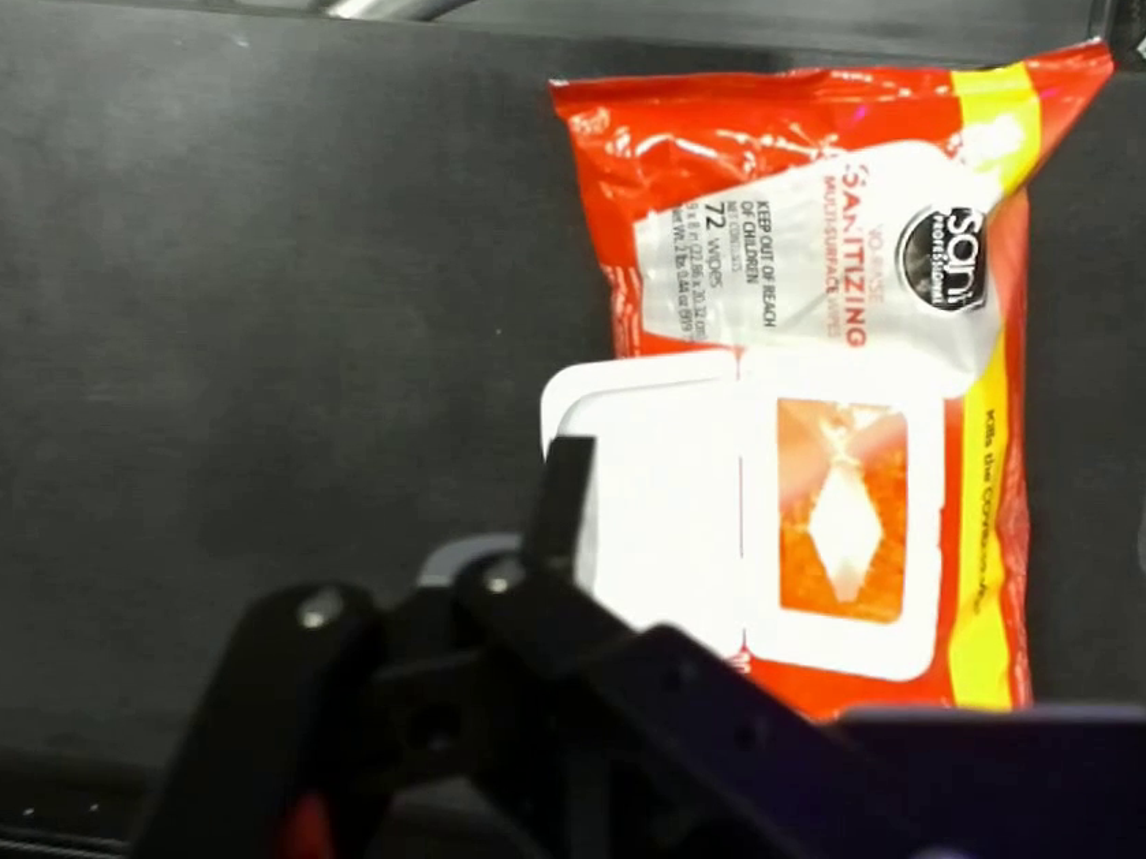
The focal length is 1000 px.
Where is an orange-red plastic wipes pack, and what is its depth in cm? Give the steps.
Location: (807, 529)
Endpoints: (577, 366), (1024, 383)
Size in the image = sqrt((1024 - 577)^2 + (383 - 366)^2) = 447 px
Physical size ≈ 14.4 cm
Distance from the camera = focal length * physical size / size in the image = 1000 * 14.4 / 447 = 32.2 cm
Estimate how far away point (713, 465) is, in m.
0.33
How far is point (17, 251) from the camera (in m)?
0.34
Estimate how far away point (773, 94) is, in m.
0.30
